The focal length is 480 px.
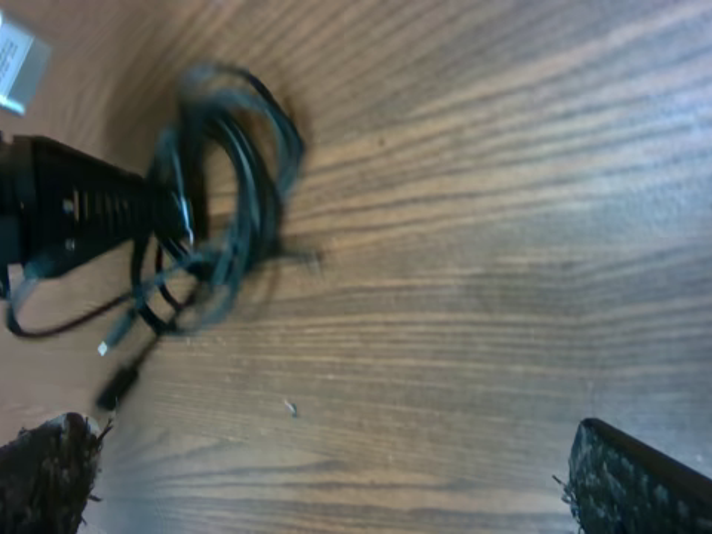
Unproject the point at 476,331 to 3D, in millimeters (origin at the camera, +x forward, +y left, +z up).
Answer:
(201, -50, -27)

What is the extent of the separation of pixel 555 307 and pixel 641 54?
8.8 centimetres

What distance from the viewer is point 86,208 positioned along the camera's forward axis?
25.4 cm

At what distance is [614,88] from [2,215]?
0.26m

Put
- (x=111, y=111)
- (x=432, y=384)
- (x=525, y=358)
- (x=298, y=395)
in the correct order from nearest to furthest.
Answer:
(x=525, y=358), (x=432, y=384), (x=298, y=395), (x=111, y=111)

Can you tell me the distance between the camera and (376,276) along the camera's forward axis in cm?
22.9

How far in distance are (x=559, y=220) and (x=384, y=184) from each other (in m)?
0.08

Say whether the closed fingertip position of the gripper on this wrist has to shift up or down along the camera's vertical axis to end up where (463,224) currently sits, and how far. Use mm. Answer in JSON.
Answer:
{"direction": "up", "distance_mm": 52}

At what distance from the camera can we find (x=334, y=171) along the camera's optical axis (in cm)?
23.7

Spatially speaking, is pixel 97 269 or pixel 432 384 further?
pixel 97 269

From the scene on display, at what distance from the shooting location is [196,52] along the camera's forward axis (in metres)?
0.29

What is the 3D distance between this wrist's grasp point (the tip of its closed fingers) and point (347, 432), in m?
0.17

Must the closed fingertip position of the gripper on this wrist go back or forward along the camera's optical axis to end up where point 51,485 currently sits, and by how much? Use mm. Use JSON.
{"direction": "back", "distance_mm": 18}

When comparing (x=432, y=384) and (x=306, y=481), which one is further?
(x=306, y=481)

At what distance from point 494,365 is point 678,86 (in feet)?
0.38

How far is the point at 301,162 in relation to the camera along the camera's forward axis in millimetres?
248

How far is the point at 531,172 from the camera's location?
0.588 feet

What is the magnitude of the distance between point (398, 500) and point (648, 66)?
0.688 ft

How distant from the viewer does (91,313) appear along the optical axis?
1.428 ft

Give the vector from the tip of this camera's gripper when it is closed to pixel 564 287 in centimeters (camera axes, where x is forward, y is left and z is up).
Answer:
(8.2, -7.9, 2.7)

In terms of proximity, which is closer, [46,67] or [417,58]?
[417,58]

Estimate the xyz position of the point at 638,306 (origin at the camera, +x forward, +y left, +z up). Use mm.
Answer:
(163, -95, -13)

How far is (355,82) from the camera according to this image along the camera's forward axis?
0.728ft

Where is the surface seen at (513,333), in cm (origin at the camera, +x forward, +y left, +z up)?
(19.1, -6.2, -2.6)

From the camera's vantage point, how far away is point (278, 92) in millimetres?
253

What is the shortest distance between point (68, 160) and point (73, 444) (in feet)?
0.67

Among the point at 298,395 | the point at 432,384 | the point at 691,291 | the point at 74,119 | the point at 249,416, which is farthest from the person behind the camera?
the point at 74,119
